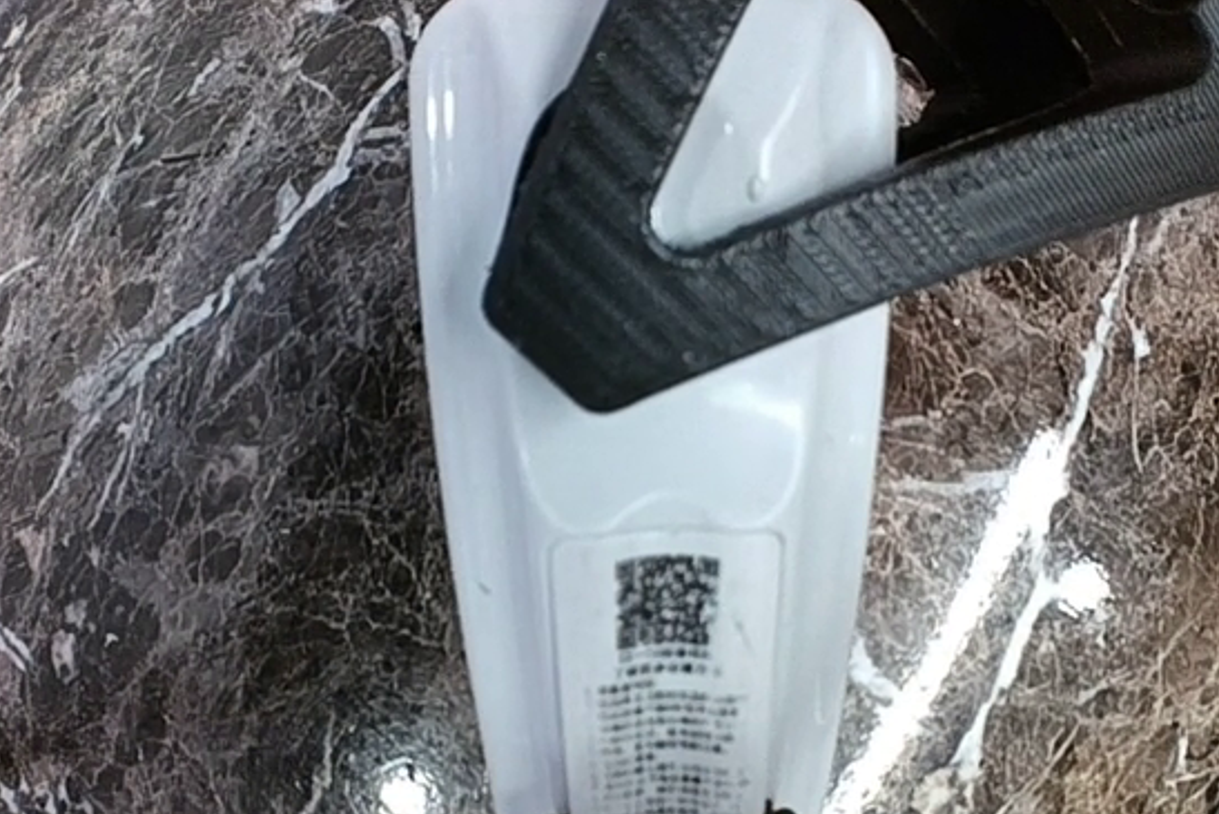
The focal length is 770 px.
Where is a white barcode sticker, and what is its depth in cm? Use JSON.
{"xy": [662, 614], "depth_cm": 7.9}
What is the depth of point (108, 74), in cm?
20.8
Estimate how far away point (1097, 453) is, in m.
0.187
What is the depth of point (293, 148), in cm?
20.1
